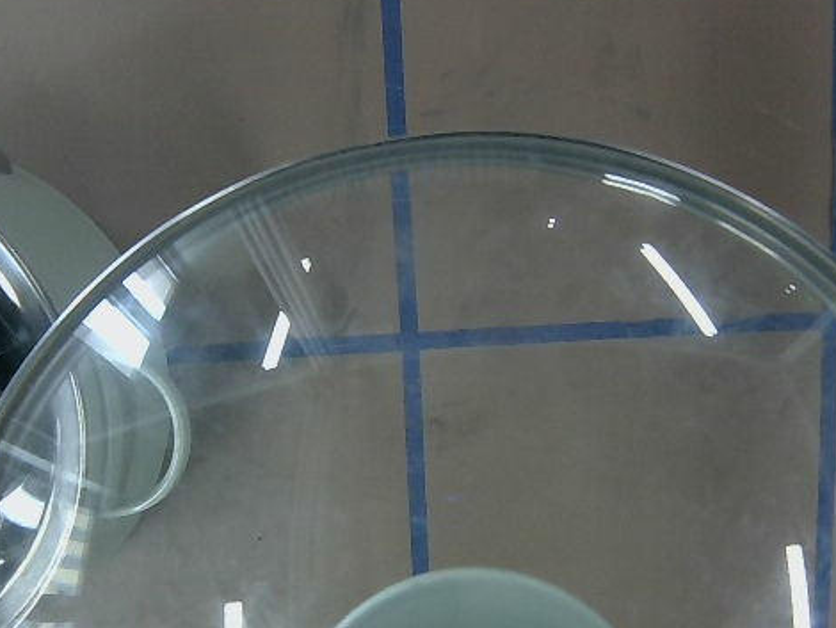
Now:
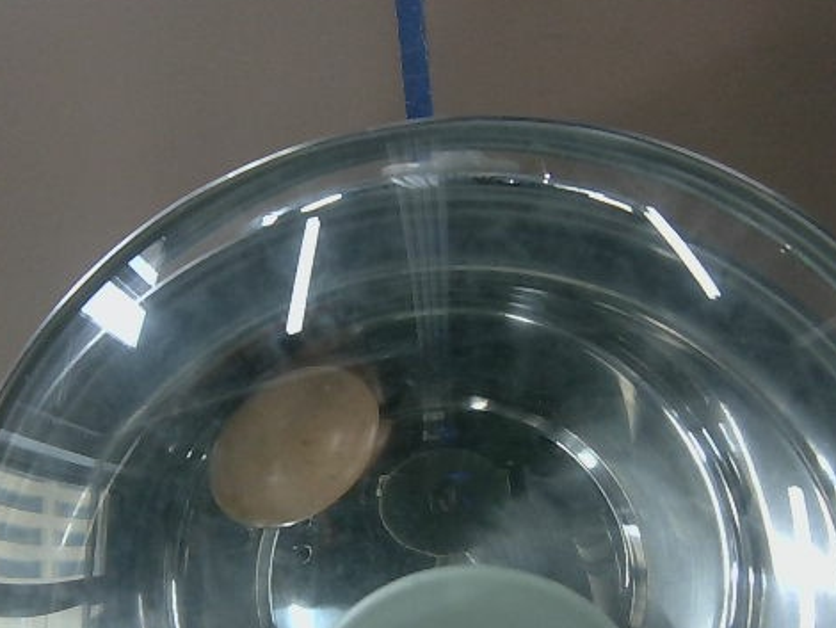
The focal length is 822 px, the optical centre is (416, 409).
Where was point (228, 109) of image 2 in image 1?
out of view
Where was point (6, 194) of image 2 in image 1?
out of view
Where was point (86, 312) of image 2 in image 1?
moved
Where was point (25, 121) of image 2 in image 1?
out of view
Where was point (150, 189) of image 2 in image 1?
out of view
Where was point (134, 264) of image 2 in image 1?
moved
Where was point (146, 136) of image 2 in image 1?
out of view
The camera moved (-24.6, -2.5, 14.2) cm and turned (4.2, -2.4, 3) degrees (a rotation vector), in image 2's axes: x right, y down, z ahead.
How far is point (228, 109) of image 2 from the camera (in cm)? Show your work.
Same point in image 1: out of view, so can't triangulate
Depth by eye ≈ 30.7 cm
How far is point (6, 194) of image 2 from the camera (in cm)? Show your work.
Same point in image 1: out of view, so can't triangulate
Depth by eye ≈ 31.2 cm
